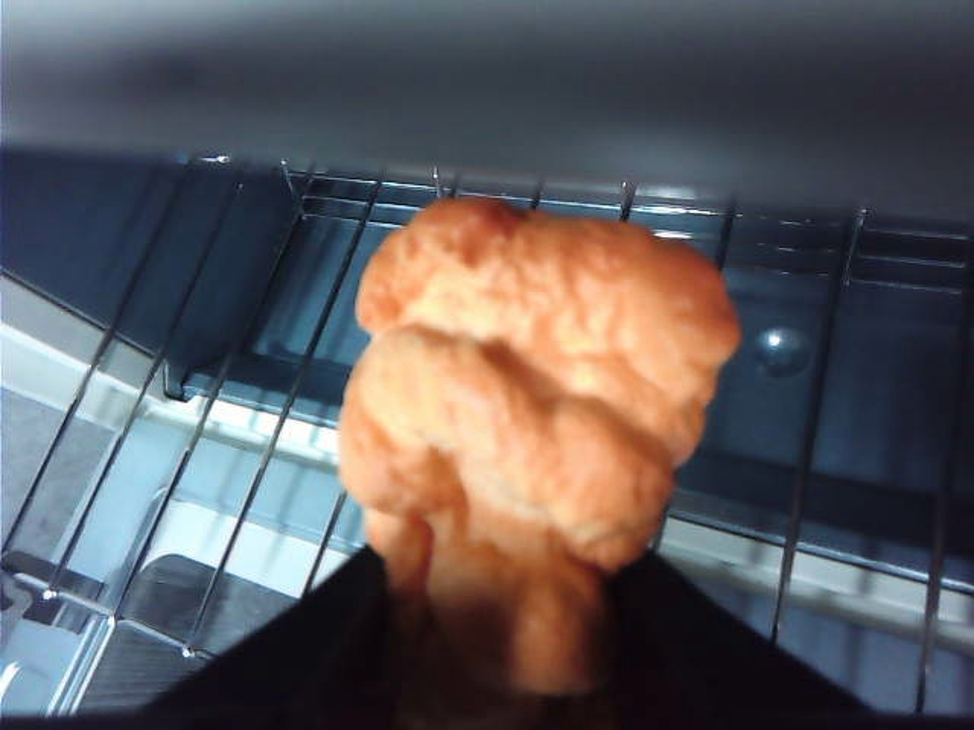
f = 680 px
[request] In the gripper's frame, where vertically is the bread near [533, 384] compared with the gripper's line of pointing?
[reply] Up 40 mm.
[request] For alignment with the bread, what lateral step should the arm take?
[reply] Right 3 mm.
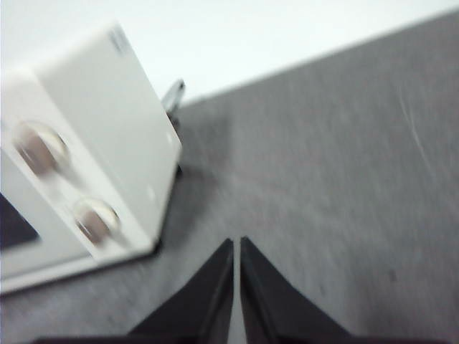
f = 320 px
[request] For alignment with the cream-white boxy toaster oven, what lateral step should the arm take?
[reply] Left 117 mm.
